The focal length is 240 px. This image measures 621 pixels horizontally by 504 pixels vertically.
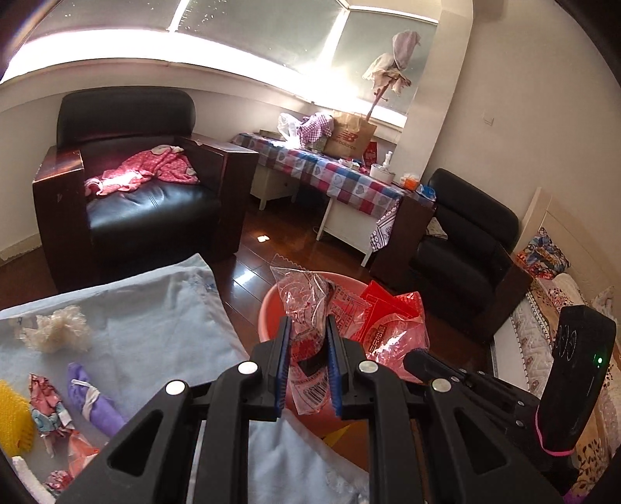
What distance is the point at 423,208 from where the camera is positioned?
1.119 meters

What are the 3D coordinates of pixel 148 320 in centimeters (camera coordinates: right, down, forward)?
(-19.6, 7.0, 23.9)

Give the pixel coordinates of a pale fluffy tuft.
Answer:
(58, 330)

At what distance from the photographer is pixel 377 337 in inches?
8.41

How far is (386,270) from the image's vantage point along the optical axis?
4.378 ft

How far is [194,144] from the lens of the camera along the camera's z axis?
917 mm

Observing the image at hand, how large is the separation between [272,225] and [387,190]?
79.6 centimetres

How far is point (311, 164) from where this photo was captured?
141.1 cm

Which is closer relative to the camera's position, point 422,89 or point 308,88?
point 422,89

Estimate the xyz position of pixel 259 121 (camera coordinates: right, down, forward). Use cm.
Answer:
(-40.0, -115.8, 167.0)

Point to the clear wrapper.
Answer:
(307, 310)

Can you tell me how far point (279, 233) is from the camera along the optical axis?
1544 millimetres

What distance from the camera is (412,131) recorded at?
148.4cm

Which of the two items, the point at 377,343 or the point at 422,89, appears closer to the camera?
the point at 377,343

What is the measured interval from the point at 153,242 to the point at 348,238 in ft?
3.747

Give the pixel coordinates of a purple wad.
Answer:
(95, 403)

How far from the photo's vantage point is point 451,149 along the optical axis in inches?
57.29

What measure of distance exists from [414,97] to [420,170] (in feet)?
1.994

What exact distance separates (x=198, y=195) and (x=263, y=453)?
91.7 centimetres

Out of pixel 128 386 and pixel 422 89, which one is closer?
pixel 128 386
